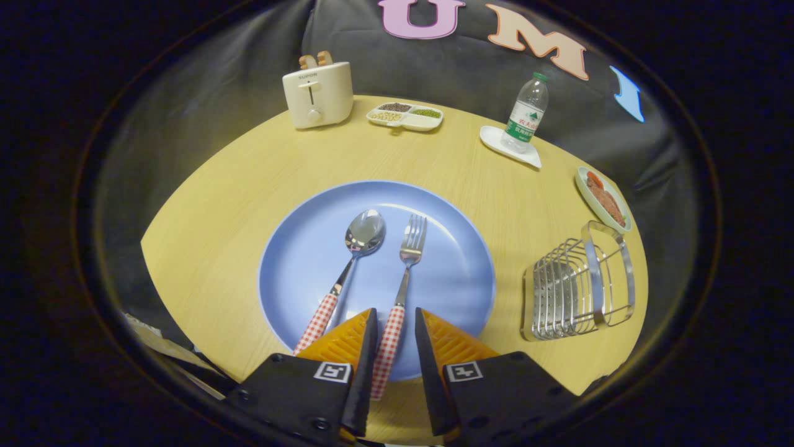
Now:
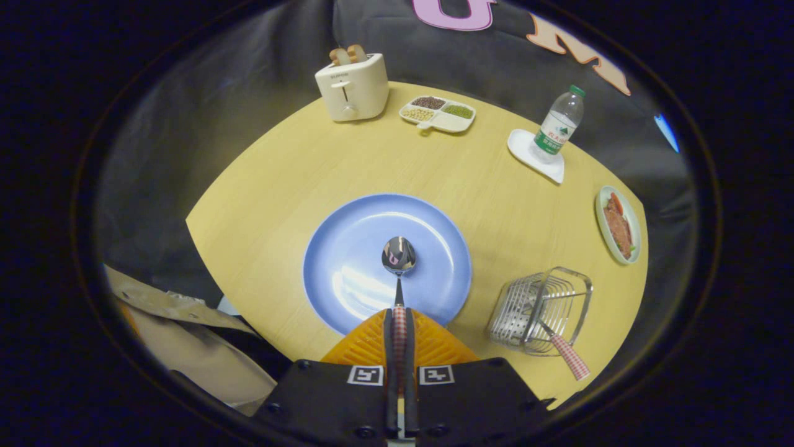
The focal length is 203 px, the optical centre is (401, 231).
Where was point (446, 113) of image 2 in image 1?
[415, 115]
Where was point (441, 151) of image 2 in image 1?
[415, 146]
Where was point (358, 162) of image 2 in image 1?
[325, 161]
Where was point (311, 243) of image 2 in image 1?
[269, 248]
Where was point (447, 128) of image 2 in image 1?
[418, 126]
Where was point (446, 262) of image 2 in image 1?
[452, 255]
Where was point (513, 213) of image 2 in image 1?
[506, 198]
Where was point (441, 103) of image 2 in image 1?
[408, 107]
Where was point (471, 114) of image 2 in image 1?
[439, 115]
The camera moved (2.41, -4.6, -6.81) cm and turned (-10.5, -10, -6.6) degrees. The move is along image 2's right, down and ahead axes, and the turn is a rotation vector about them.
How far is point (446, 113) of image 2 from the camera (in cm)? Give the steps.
In image 1: (415, 115)
Lens distortion: too large to triangulate
Depth ≈ 37.2 cm
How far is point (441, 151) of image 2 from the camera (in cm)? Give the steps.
In image 1: (415, 146)
Lens distortion: too large to triangulate
Depth ≈ 34.5 cm
